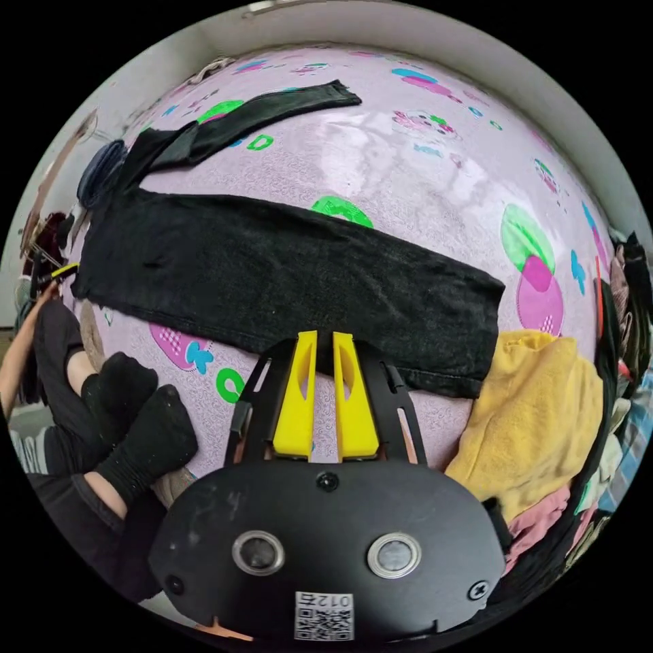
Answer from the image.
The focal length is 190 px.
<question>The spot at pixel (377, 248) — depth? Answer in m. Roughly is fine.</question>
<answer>I'd estimate 0.20 m.</answer>
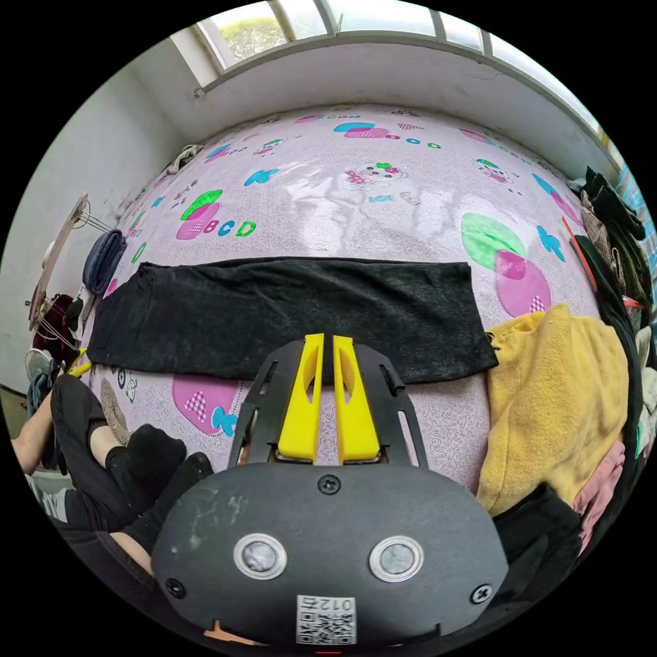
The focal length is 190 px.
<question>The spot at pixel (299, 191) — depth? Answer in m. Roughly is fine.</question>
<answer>I'd estimate 0.34 m.</answer>
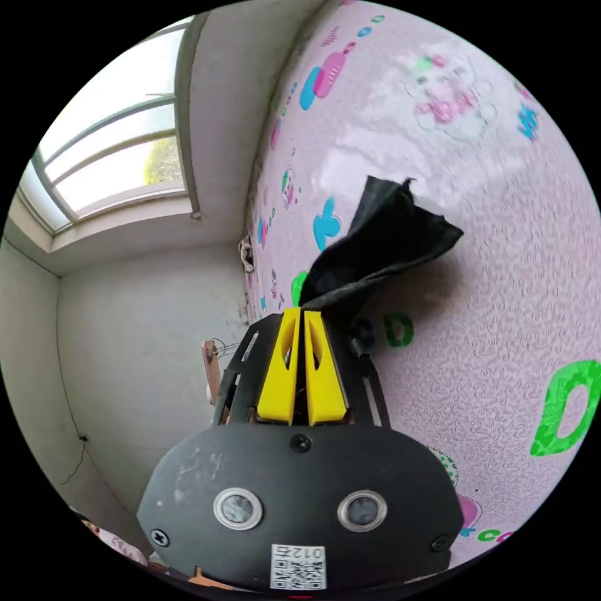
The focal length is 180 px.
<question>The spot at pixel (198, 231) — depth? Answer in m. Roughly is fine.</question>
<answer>I'd estimate 1.41 m.</answer>
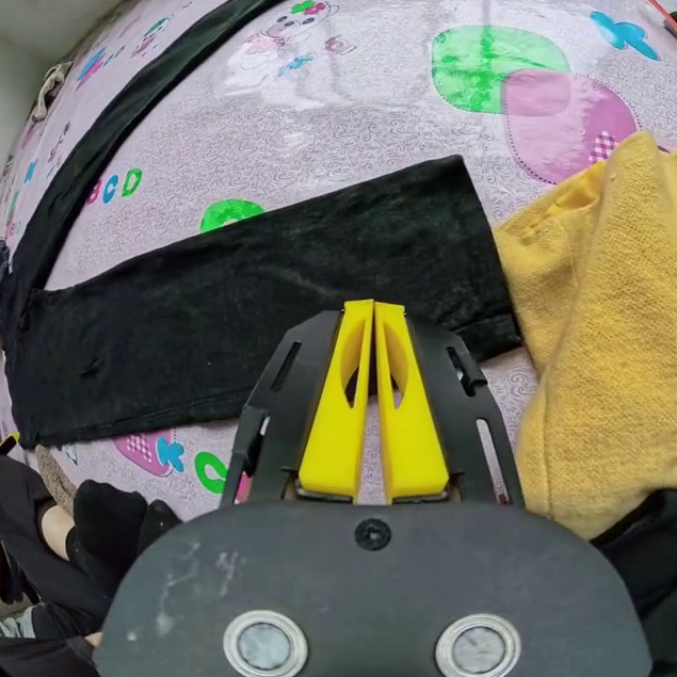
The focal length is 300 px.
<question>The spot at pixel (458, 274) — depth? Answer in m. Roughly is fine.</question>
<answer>I'd estimate 0.19 m.</answer>
